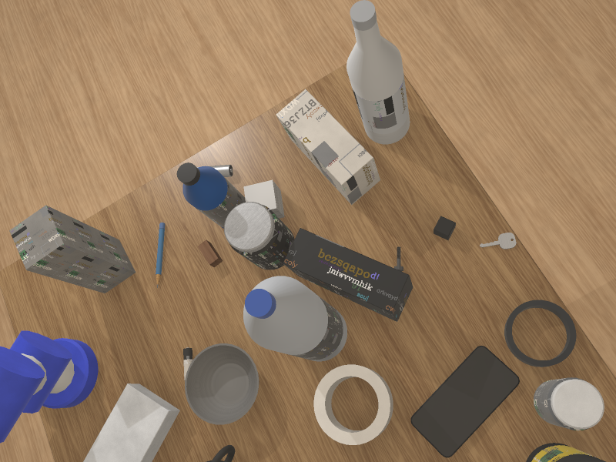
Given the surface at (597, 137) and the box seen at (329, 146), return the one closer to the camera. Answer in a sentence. Depth-wise, of the surface at (597, 137) and the box seen at (329, 146), the nearer is the box seen at (329, 146).
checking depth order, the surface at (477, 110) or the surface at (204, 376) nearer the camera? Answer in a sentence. Of the two, the surface at (477, 110) and the surface at (204, 376), the one nearest the camera is the surface at (204, 376).
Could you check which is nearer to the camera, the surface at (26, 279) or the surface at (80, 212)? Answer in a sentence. Between the surface at (26, 279) and the surface at (80, 212), the one more in the foreground is the surface at (26, 279).
